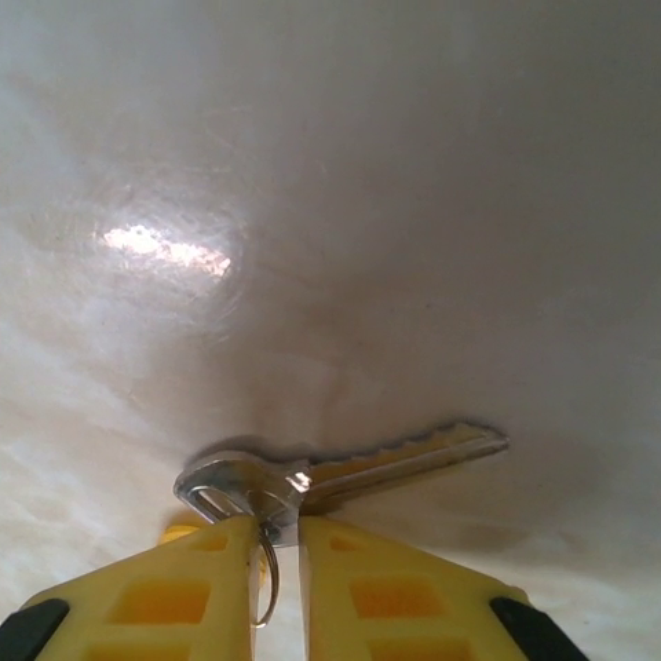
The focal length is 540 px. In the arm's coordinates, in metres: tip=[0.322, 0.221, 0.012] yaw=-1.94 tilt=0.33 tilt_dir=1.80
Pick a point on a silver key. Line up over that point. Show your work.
Silver key: pixel (387, 462)
Spot straight below the gripper: (283, 532)
Offset right in the picture ≈ 0.015 m
Offset up in the picture ≈ 0.022 m
Picture right, in the arm's axes = (cos(yaw), sin(yaw)) = (cos(-1.94), sin(-1.94)) = (-0.361, -0.933)
Picture up, in the arm's axes = (-sin(yaw), cos(yaw)) = (0.933, -0.361)
Move = offset right × picture right + offset up × picture up = 0.015 × (-0.361, -0.933) + 0.022 × (0.933, -0.361) = (0.015, -0.022) m
New position = tip + move = (0.322, 0.221) + (0.015, -0.022) = (0.337, 0.199) m
Length of the move = √(0.015² + (-0.022)²) = 0.027 m
Lined up to begin with (within 0.02 m)? 0.027 ≥ 0.02, so no
